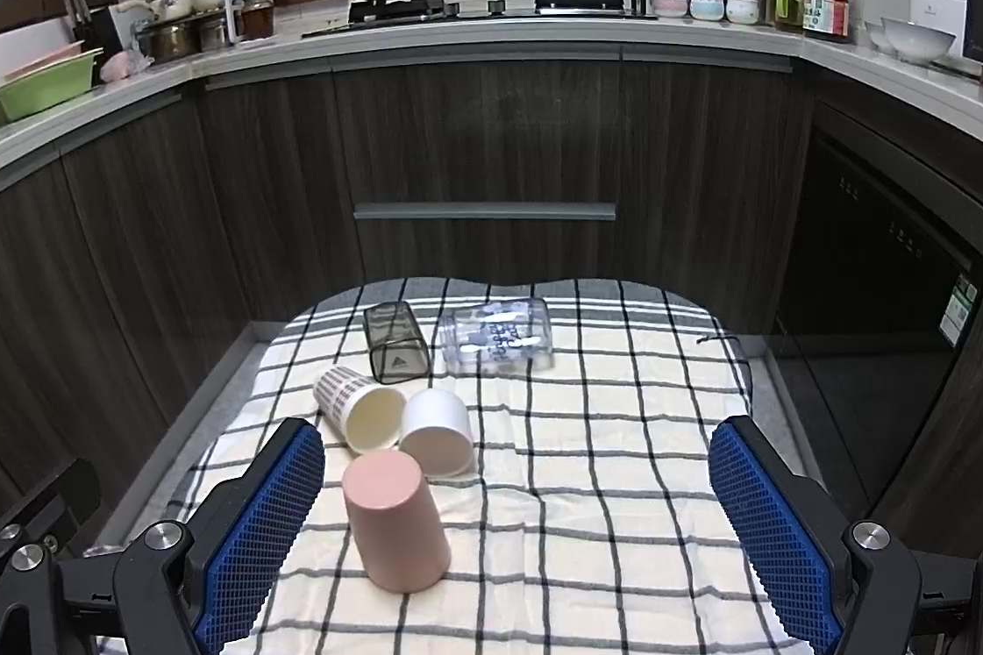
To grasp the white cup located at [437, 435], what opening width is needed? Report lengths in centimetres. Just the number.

6.0

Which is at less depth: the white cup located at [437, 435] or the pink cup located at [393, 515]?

pink cup

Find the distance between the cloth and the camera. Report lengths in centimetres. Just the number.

32.2

